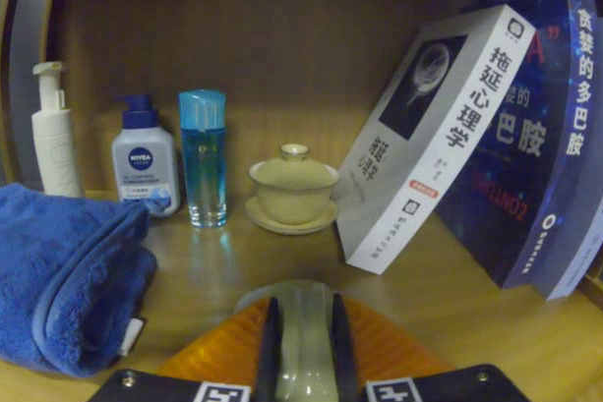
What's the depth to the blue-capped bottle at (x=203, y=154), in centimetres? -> 26.9 centimetres
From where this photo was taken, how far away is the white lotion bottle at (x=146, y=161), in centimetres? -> 27.7 centimetres
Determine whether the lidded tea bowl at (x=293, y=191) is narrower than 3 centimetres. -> No
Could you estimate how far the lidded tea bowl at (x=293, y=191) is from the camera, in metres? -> 0.259 metres
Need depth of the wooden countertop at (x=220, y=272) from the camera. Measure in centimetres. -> 23.2 centimetres
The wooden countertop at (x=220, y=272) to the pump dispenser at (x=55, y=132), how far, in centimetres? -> 22.0 centimetres
